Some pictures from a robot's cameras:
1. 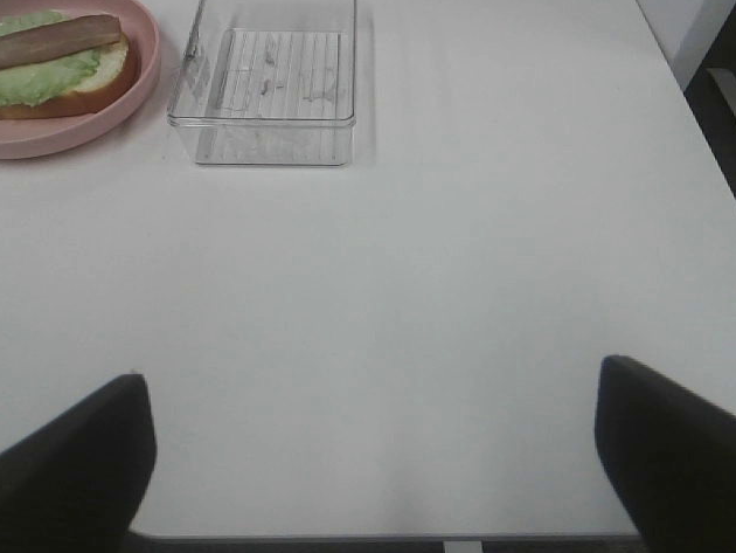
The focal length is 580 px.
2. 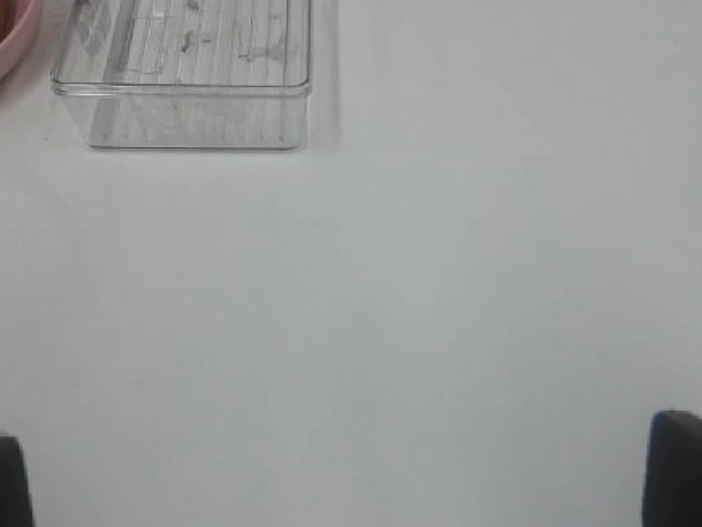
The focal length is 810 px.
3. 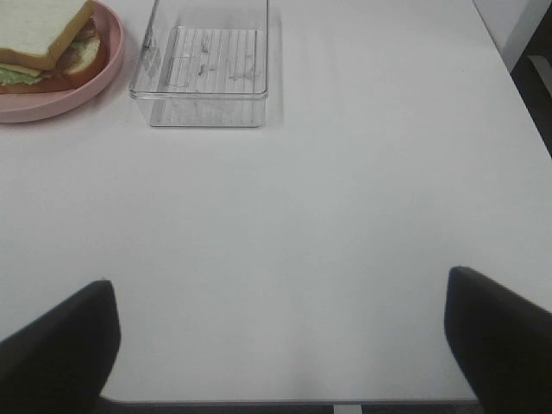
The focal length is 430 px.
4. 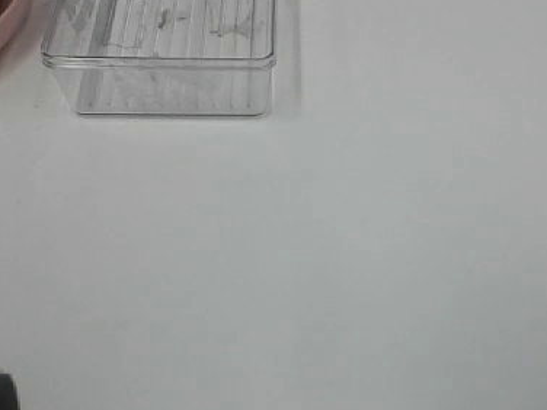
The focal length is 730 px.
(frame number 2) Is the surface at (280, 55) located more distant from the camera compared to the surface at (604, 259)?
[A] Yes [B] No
A
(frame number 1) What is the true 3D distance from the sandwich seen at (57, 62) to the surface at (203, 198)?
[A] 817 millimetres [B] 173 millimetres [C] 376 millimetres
B
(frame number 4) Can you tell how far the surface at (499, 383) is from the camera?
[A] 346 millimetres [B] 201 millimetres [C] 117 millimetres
A
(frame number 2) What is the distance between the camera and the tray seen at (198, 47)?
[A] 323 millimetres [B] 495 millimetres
B
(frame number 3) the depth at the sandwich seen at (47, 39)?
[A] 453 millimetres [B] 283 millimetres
A
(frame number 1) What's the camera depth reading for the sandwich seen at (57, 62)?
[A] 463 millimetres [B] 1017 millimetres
A
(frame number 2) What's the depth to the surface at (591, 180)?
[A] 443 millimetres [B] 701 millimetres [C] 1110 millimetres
A
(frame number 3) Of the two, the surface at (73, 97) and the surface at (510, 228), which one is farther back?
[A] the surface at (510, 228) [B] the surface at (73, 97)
B
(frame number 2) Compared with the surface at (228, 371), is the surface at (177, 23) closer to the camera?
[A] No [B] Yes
A
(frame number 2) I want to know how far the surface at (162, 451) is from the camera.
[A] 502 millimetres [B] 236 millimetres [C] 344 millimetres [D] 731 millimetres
C
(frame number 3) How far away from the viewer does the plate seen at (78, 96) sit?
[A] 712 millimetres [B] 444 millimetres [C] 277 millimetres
B
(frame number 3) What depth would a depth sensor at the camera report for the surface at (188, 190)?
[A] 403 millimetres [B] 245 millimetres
A
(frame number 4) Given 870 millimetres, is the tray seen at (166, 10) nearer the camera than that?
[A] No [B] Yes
B
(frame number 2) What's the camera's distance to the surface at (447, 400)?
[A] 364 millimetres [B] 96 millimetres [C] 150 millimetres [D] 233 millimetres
A
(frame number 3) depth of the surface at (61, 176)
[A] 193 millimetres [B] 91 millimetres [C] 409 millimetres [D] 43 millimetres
C
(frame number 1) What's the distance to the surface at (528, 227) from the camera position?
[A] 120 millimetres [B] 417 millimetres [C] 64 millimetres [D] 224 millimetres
B
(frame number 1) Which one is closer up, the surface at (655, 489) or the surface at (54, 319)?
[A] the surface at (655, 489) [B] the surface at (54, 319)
A
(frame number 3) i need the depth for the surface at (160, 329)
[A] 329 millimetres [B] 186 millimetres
A
